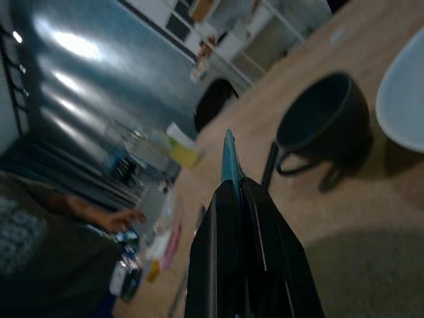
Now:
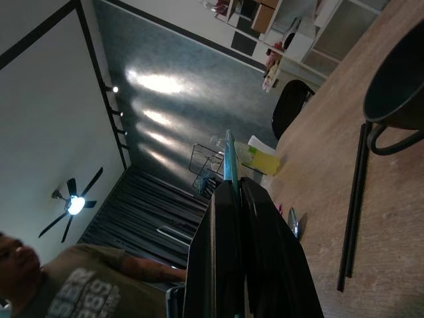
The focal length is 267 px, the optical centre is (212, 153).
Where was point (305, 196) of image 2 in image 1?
hidden
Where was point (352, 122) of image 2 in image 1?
[265, 136]
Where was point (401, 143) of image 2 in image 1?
[299, 168]
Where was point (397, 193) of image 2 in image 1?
[289, 206]
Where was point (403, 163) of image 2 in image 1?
[297, 183]
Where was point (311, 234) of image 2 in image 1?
hidden
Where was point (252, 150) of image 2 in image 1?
[172, 141]
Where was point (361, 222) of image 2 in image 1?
hidden
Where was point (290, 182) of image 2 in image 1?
[204, 178]
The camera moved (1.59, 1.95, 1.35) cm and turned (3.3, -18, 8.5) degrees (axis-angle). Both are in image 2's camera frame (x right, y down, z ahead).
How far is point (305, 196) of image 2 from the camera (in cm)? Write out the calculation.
In image 1: hidden, so can't triangulate
Depth by eye ≈ 47.1 cm
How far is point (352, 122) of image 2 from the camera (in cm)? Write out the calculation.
In image 1: (265, 136)
Lens distortion: small
Without the rotation = (265, 136) rotated by (-3.3, 18, -8.5) degrees = (358, 135)
Disparity in y = 135 - 122 = 13 px
Pixels from centre = 135 - 153 = -18 px
Depth = (focal length × move down - pixels from centre × move ahead) / disparity = (267 × 1.95 - (-18) × 1.35) / 13 = (520.65 - (-24.3)) / 13 = 544.95 / 13 = 41.9 cm
